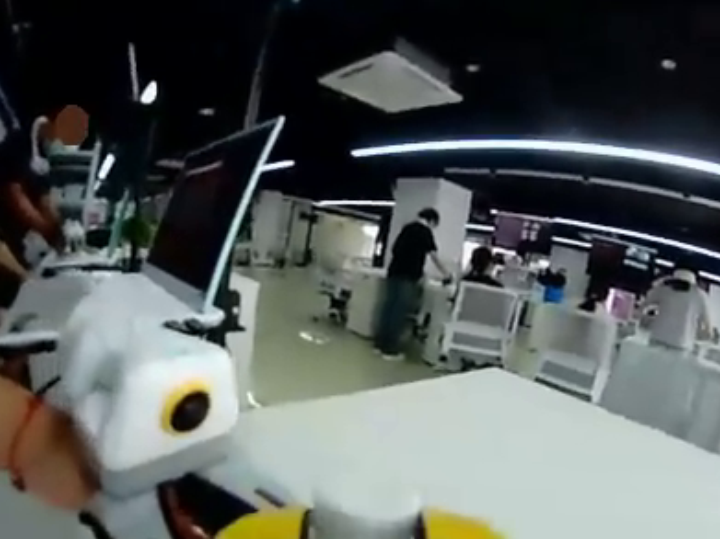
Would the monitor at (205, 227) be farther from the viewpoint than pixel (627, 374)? no
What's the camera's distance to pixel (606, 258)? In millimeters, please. 2722
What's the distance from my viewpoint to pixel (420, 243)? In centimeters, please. 359.1
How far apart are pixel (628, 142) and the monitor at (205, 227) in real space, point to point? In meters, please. 4.051
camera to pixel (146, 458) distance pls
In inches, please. 4.9
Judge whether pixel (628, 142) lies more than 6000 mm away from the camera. no
